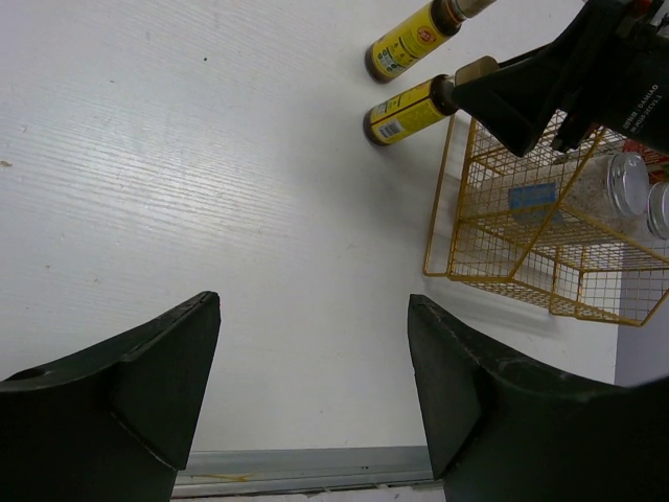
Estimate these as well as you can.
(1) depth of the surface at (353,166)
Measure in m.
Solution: 0.440 m
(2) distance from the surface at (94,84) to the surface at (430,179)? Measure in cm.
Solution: 35.4 cm
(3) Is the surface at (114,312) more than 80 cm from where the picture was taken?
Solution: no
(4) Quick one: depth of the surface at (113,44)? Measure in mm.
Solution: 332 mm
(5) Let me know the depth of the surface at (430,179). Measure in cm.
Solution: 49.1 cm
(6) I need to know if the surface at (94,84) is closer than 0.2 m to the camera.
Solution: no
